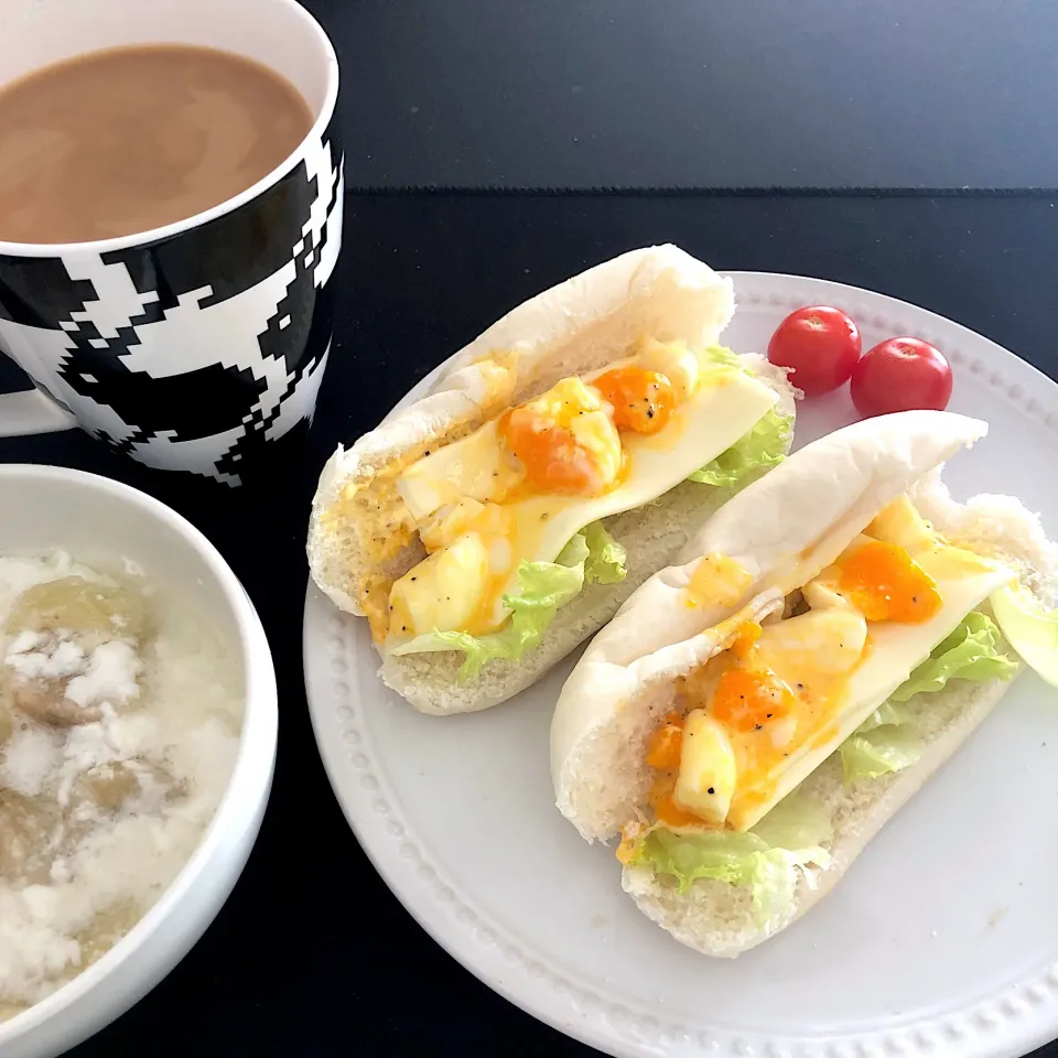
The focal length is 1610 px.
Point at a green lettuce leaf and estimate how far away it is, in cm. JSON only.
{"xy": [533, 602], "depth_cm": 37.4}
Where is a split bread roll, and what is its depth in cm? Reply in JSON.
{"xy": [473, 408], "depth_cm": 39.9}
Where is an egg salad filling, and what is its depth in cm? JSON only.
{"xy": [812, 704], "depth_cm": 36.3}
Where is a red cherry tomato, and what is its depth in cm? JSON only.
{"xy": [900, 378], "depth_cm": 41.0}
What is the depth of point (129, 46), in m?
0.372
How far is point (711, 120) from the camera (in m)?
0.496
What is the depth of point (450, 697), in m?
0.374
